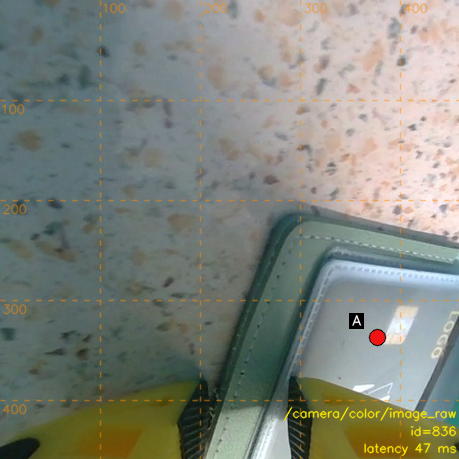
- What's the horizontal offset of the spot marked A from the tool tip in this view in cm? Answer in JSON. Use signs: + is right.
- {"right_cm": 3.2}
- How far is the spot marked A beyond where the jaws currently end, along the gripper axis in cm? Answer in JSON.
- {"result_cm": 1.3}
